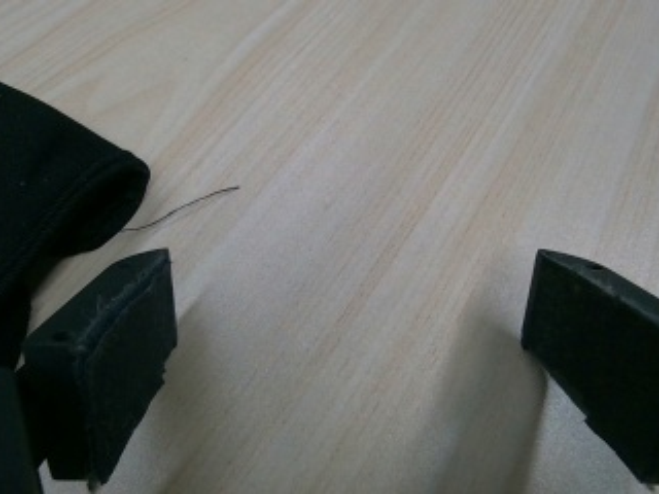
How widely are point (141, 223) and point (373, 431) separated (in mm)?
79

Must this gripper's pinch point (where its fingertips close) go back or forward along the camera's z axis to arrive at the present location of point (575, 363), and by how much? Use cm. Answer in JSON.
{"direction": "back", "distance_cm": 3.3}

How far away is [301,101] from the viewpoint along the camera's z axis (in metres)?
0.140

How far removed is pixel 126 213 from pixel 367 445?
0.083 m

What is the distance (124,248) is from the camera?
114 millimetres

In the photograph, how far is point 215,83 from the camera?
5.60 inches

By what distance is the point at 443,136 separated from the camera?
0.445 ft

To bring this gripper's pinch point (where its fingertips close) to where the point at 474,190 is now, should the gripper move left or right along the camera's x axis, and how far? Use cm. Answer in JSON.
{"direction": "right", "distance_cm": 3.6}

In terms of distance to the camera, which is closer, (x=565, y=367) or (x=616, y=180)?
(x=565, y=367)

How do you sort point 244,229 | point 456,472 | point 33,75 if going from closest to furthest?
point 456,472, point 244,229, point 33,75

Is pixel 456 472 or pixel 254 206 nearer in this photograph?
pixel 456 472

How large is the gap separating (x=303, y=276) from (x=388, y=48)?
0.293ft

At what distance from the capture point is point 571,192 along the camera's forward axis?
12.8 centimetres

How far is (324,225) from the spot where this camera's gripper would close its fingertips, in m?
0.016

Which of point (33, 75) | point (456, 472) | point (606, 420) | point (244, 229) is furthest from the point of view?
point (33, 75)

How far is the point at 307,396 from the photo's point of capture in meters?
0.100

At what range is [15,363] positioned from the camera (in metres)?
0.096

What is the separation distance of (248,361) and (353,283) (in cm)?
3.2

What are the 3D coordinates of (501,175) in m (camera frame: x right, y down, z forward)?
(0.049, -0.020, 0.130)

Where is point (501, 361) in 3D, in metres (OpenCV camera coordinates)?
(0.040, 0.027, 0.105)

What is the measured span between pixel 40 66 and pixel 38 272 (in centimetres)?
7.7

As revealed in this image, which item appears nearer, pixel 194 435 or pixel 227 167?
pixel 194 435

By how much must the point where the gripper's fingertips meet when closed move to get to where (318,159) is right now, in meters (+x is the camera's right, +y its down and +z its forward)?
(-0.008, -0.033, 0.016)

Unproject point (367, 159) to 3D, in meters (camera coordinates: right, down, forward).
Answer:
(0.011, -0.025, 0.131)

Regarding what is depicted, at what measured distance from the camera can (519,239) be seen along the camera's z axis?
0.395ft

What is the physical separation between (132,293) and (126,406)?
0.059ft

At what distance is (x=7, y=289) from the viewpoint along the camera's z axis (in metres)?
0.092
